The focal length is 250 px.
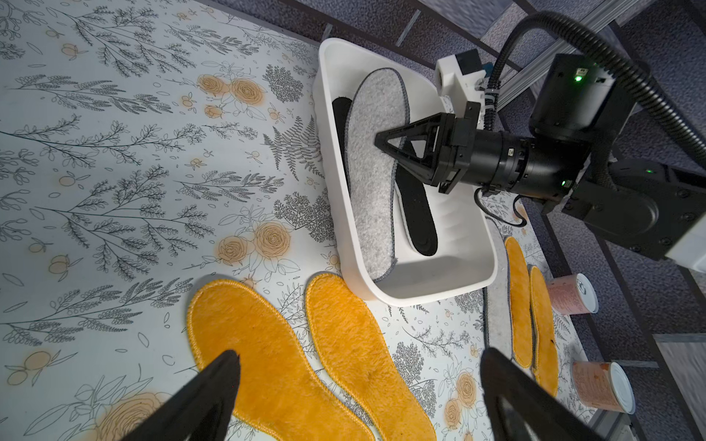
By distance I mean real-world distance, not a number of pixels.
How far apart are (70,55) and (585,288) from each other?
850 mm

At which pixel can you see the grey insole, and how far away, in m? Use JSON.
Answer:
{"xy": [370, 183], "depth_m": 0.302}

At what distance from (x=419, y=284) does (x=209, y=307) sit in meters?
0.26

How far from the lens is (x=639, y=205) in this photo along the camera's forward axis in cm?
19.2

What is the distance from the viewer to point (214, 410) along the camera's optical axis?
84 mm

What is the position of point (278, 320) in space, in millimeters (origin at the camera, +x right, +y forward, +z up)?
(-78, 250, -96)

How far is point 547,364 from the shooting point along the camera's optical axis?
1.448 feet

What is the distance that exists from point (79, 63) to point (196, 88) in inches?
3.80

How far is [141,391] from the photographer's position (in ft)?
0.62

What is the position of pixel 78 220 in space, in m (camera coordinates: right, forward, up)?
(-0.229, 0.204, -0.001)

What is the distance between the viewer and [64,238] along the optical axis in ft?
0.64

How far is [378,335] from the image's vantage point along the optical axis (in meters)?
0.30

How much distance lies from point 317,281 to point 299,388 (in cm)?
9.7

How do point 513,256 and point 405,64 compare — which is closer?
point 513,256

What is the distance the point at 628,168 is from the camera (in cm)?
21.3

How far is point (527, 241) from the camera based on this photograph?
57.8 cm

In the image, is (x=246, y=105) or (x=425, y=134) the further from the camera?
(x=246, y=105)

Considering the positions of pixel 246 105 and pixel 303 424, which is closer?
pixel 303 424
